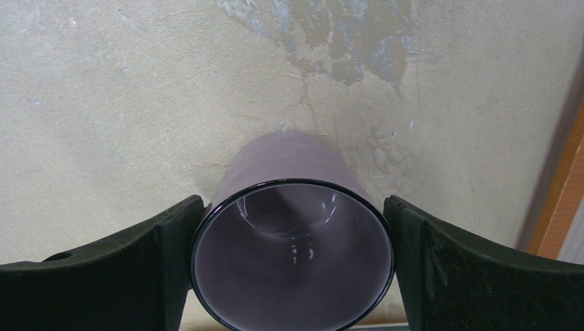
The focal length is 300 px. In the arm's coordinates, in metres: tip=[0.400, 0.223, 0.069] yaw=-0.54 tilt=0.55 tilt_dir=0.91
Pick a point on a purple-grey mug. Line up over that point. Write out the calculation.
Purple-grey mug: pixel (293, 258)
Spot straight below the gripper: (289, 164)
Gap right in the picture ~ -0.001 m
Gap up in the picture ~ -0.046 m
Picture right, in the arm's axes = (cos(yaw), sin(yaw)) = (cos(-0.54), sin(-0.54)) = (0.858, -0.514)
Picture up, in the arm's axes = (-sin(yaw), cos(yaw)) = (0.514, 0.858)
Move = gap right * picture right + gap up * picture up = -0.001 * (0.858, -0.514) + (-0.046) * (0.514, 0.858) = (-0.025, -0.039) m
New position = tip + move = (0.400, 0.223) + (-0.025, -0.039) = (0.375, 0.184) m
Distance to move = sqrt((-0.025)**2 + (-0.039)**2) = 0.046 m
Lined up to begin with (within 0.02 m)? 0.046 >= 0.02, so no
